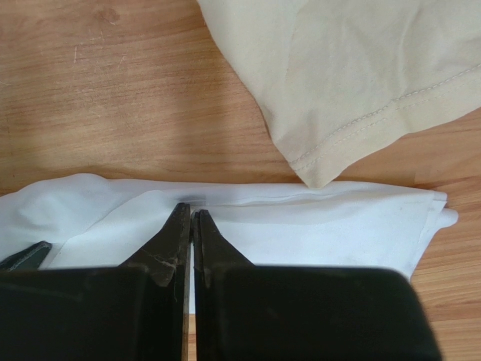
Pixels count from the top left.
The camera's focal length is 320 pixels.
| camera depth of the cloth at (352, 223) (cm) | 16.3 |
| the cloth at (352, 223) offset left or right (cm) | 8.0 right |
